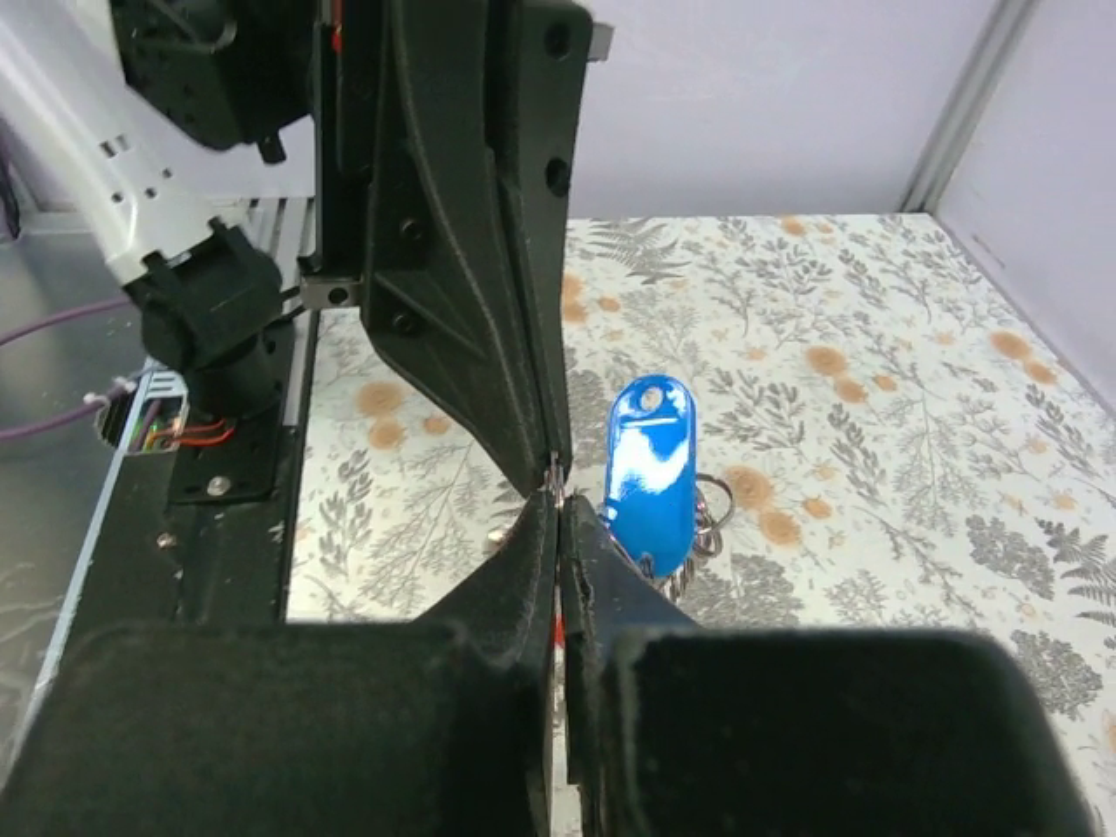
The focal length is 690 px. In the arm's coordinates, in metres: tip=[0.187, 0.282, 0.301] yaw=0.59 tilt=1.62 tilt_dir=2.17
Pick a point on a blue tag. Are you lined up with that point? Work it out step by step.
Blue tag: pixel (653, 422)
Where the gripper would land if lowered straight down: (524, 832)
Offset right in the picture: about 0.020 m
Offset up in the picture: about 0.019 m
Picture right, in the arm's axes = (cos(yaw), sin(yaw)) = (cos(0.59), sin(0.59)) = (0.831, 0.556)
Picture up, in the arm's axes = (-sin(yaw), cos(yaw)) = (-0.556, 0.831)
Move = offset right * picture right + offset up * picture up = 0.020 * (0.831, 0.556) + 0.019 * (-0.556, 0.831) = (0.006, 0.027) m
New position = tip + move = (0.187, 0.282) + (0.006, 0.027) = (0.193, 0.309) m
Length of the move = sqrt(0.006^2 + 0.027^2) = 0.028 m
Lined up (within 0.02 m)? 0.028 >= 0.02, so no
